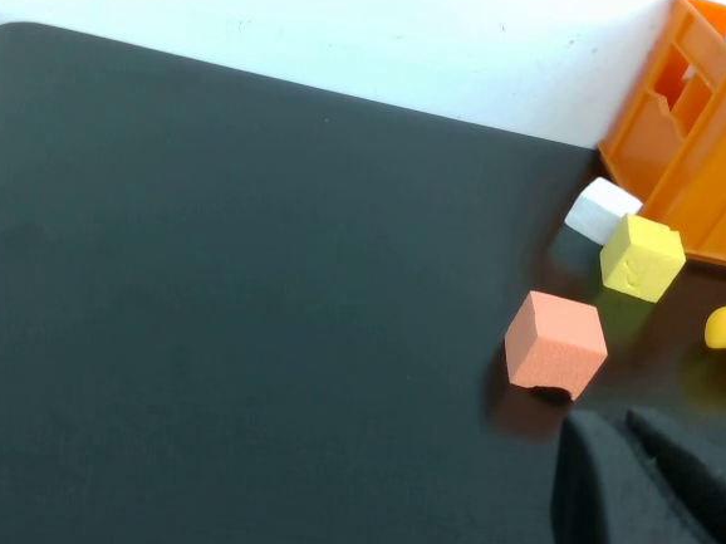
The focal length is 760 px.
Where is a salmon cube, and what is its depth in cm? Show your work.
Location: (555, 343)
Edge pixels: (507, 333), (605, 358)
Size in pixels = sqrt((605 - 507)^2 + (358 - 333)^2) = 101 px
True size: about 5.2 cm
Depth = focal length * true size / size in pixels = 760 * 5.2 / 101 = 39.1 cm
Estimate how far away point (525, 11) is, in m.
0.56
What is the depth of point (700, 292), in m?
0.51
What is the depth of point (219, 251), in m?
0.42
